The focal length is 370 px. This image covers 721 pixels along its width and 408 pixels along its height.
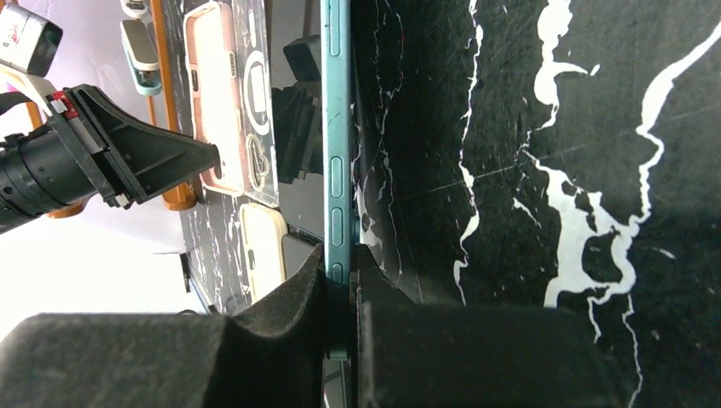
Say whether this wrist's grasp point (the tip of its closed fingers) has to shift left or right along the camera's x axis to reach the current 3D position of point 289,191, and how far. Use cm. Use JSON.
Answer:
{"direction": "left", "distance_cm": 3.9}

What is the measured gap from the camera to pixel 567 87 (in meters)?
0.093

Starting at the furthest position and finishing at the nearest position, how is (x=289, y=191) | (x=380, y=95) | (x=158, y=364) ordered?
(x=289, y=191) → (x=380, y=95) → (x=158, y=364)

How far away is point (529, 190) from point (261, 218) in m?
0.231

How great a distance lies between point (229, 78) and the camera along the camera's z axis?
299 millimetres

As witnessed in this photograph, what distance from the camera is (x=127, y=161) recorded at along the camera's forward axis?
0.303m

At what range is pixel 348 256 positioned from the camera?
11.3 cm

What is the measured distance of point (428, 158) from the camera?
0.139 metres

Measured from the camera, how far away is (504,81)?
10.7 cm

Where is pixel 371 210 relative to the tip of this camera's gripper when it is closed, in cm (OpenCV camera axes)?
(1.3, -1.6, 2.7)

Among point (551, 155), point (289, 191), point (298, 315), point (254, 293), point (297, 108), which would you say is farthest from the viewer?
point (254, 293)

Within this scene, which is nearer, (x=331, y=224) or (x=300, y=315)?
(x=300, y=315)

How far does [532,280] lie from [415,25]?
9.5 centimetres

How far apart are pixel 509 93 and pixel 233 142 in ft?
0.878

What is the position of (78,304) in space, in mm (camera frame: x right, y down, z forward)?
(-527, 181, 680)

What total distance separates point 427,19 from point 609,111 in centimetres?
6.8

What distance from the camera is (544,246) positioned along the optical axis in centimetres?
10.7

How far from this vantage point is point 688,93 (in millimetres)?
75

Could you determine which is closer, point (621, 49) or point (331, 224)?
point (621, 49)

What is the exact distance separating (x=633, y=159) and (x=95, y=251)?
0.804m

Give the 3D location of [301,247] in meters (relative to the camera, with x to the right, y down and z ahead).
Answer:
(-0.039, 0.026, 0.239)

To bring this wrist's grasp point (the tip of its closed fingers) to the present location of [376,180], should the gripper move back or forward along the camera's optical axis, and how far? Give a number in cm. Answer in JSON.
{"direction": "forward", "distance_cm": 1.9}

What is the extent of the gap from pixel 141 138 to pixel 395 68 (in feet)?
0.837

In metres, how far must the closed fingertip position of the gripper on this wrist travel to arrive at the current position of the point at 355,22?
0.098

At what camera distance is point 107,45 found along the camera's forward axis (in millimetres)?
581

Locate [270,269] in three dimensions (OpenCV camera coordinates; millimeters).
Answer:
(-75, 51, 305)
